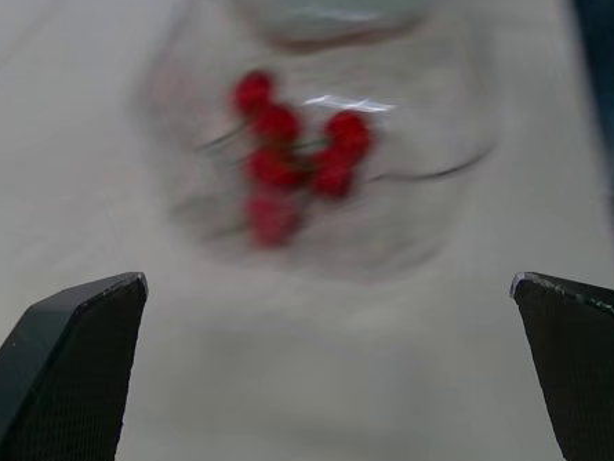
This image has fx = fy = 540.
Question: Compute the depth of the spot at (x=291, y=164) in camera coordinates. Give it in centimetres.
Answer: Somewhere near 28.2 cm.

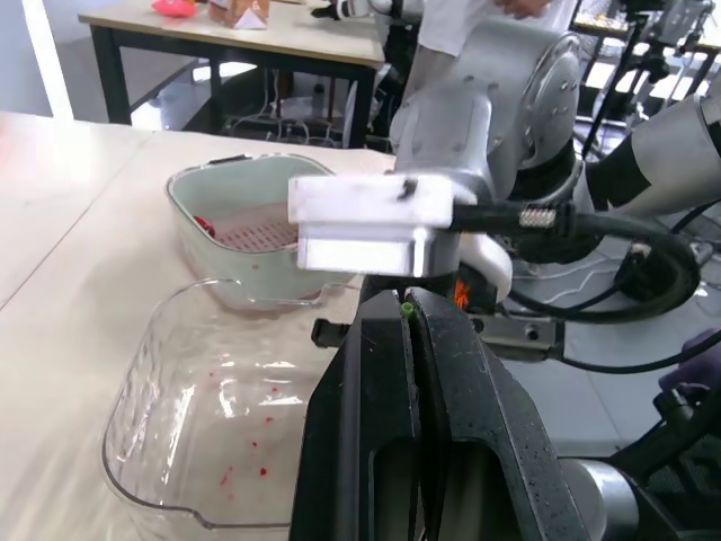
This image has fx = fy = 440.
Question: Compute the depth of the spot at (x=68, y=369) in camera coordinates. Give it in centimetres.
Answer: Somewhere near 30.4 cm.

